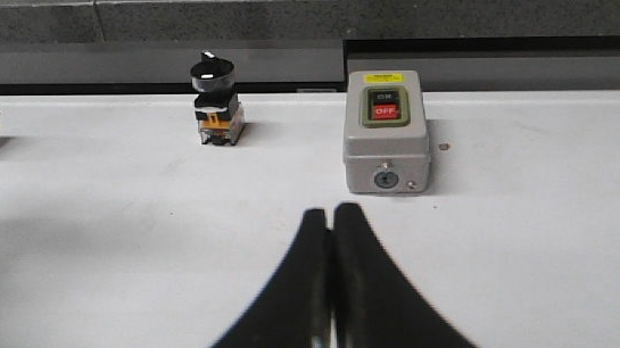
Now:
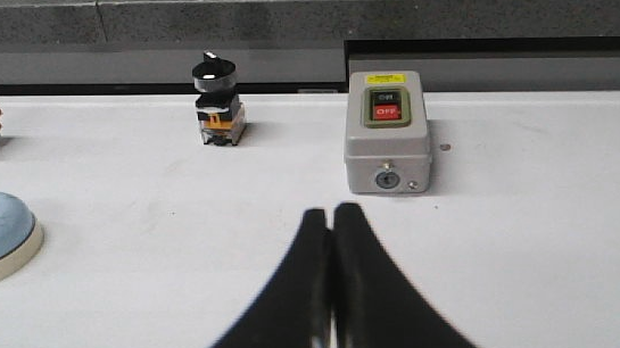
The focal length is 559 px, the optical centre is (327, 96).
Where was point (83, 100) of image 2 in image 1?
[81, 100]
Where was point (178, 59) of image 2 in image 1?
[176, 59]
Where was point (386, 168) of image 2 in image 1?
[385, 168]
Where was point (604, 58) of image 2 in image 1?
[603, 57]
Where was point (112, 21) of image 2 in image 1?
[110, 20]
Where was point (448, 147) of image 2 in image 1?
[447, 146]
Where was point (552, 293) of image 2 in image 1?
[551, 293]
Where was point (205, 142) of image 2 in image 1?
[203, 142]
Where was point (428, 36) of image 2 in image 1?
[427, 36]
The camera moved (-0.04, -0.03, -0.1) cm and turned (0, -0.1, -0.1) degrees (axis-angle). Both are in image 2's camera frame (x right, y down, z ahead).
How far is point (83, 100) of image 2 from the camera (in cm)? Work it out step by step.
In image 1: (81, 100)
Lens distortion: small
Corrected for the turn = (81, 100) rotated by (0, 0.1, 0.1) degrees = (82, 100)
Shift in x = 82 − 83 = -1 px, too small to triangulate
Depth by eye ≈ 54.8 cm
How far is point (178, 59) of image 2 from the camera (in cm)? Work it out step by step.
In image 1: (176, 59)
Lens distortion: small
Corrected for the turn = (176, 59) rotated by (0, 0.1, 0.1) degrees = (177, 59)
Shift in x = 177 − 178 = -1 px, too small to triangulate
Depth by eye ≈ 53.7 cm
